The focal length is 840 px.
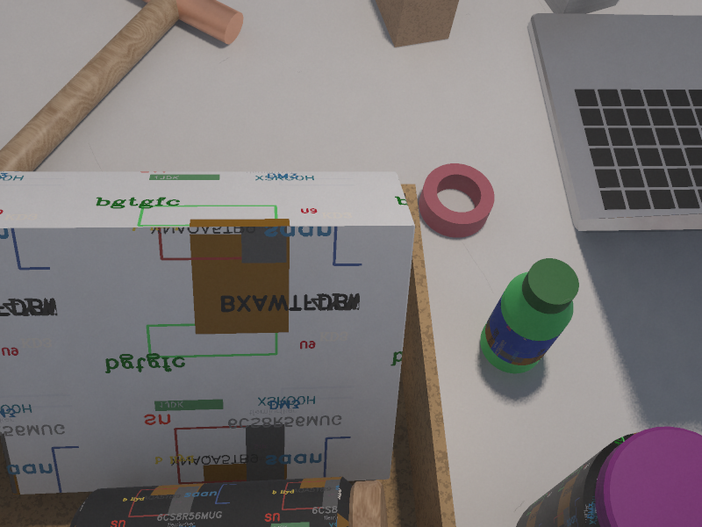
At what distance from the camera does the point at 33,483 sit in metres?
0.453

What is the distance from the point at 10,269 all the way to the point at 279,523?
0.562 ft

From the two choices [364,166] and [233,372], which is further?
[364,166]

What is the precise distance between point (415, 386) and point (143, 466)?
0.529 feet

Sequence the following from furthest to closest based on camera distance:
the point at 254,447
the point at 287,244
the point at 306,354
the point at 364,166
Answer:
the point at 364,166
the point at 254,447
the point at 306,354
the point at 287,244

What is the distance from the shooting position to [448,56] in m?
0.680

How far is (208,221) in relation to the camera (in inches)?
15.22

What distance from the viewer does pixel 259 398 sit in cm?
43.8

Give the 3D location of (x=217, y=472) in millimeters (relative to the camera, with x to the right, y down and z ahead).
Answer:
(-74, 115, 462)

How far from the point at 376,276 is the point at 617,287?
257 millimetres

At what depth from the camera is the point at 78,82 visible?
23.66 inches

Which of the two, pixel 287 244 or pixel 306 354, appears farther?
pixel 306 354

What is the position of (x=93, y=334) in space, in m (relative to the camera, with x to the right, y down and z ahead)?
(-0.125, 0.034, 0.407)

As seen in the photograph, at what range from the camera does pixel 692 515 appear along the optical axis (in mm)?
365

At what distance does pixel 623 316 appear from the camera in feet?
1.907

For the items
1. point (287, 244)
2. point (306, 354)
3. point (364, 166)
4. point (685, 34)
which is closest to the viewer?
point (287, 244)

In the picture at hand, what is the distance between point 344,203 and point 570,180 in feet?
0.882

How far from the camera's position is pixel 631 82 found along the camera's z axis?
0.670m

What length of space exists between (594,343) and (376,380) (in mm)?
200

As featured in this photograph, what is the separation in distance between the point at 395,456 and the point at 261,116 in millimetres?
275

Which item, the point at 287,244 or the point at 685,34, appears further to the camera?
the point at 685,34

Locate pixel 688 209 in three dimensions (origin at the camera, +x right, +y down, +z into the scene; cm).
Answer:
(24.8, -4.0, 61.5)

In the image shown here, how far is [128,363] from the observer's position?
41.8 cm
